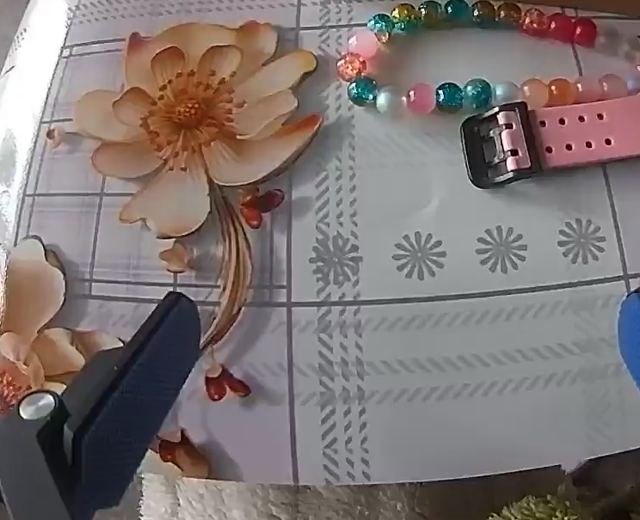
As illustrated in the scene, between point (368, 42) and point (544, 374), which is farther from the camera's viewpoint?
point (368, 42)

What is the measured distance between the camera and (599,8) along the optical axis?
0.158m

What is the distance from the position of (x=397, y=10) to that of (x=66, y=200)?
0.132m

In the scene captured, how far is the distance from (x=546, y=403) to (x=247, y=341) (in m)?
0.086

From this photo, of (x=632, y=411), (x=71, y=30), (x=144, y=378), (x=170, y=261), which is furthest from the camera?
(x=71, y=30)

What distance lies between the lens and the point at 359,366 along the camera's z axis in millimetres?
146

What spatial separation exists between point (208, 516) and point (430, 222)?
5.79 inches

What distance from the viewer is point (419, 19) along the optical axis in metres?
0.165

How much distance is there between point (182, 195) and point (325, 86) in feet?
0.194

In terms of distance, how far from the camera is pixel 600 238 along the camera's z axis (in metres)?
0.144

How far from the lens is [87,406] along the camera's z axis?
84mm

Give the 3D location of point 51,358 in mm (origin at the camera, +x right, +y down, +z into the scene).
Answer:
(-87, 35, 155)

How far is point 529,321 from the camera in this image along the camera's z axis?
14.2cm

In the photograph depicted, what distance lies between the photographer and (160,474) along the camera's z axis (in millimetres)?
144

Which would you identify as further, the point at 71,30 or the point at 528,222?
the point at 71,30

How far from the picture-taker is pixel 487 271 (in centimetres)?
14.8

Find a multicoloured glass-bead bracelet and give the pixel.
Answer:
(451,52)

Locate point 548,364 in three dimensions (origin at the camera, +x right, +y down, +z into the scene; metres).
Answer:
(0.063, 0.032, 0.139)
